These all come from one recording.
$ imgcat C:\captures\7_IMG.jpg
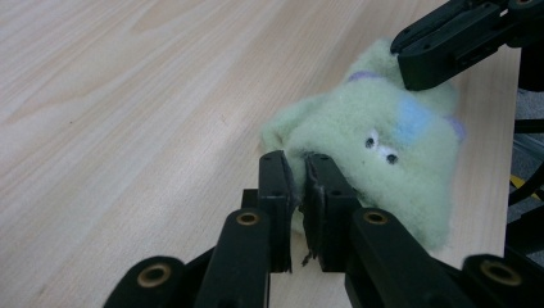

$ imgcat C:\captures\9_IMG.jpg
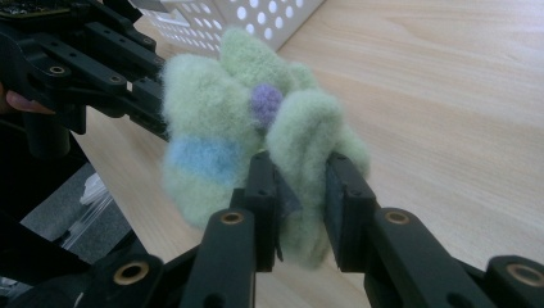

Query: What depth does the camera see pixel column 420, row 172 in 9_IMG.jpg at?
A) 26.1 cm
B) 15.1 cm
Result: B
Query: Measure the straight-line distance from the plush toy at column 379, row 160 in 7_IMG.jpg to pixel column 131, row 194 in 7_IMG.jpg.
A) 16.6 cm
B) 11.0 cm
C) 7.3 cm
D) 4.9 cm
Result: B
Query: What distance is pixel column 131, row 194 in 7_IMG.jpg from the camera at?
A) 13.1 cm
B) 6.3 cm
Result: A
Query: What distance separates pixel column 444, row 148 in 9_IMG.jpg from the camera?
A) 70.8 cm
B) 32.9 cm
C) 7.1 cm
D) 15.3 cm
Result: D
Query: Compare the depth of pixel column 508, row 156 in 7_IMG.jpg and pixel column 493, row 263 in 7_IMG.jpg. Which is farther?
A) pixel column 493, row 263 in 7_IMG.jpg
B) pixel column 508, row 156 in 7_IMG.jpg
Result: B
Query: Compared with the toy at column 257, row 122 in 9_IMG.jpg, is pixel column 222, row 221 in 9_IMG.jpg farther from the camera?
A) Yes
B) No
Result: B
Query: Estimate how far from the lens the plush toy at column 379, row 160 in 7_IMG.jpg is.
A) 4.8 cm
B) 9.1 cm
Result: B
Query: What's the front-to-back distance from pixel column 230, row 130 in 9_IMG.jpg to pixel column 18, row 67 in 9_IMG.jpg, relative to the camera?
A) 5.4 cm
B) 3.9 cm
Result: B
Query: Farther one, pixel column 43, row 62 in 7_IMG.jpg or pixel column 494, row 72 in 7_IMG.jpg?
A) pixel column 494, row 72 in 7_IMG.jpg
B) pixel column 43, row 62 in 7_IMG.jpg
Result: A
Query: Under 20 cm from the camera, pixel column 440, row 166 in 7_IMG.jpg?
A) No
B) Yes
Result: B
